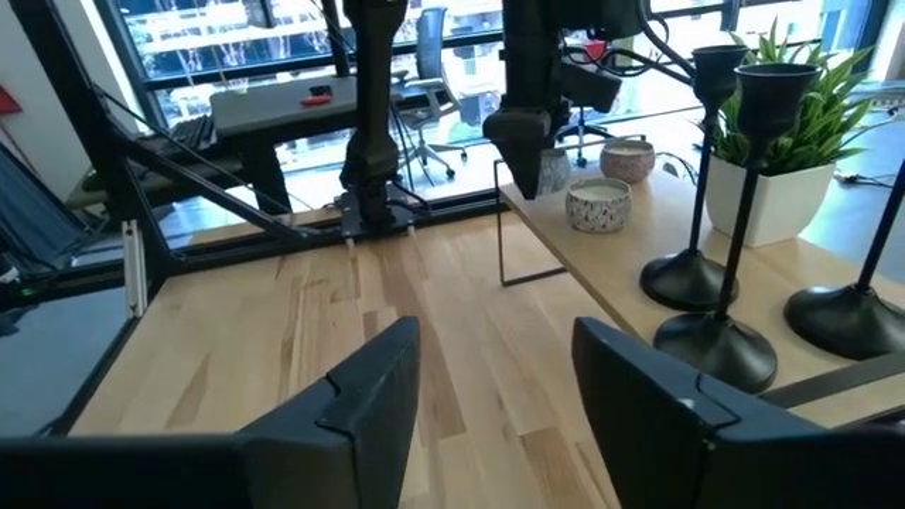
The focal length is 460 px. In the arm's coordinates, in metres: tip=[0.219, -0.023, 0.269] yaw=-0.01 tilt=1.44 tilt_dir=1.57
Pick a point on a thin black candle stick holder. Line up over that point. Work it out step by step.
Thin black candle stick holder: pixel (843, 318)
Spot straight below the gripper: below the picture
Error right in the picture: about 0.214 m
Error up in the picture: about 0.143 m
Picture right, in the arm's axes = (cos(yaw), sin(yaw)) = (cos(-0.01), sin(-0.01)) = (1.000, -0.010)
Picture up, in the arm's axes = (-sin(yaw), cos(yaw)) = (0.010, 1.000)
Move = error right * picture right + error up * picture up = 0.214 * (1.000, -0.010) + 0.143 * (0.010, 1.000) = (0.215, 0.141) m
Goal = tip + move = (0.219, -0.023) + (0.215, 0.141) = (0.434, 0.118) m
Length of the move = sqrt(0.215^2 + 0.141^2) = 0.257 m
Lined up before moving (within 0.02 m)? 0.257 >= 0.02, so no
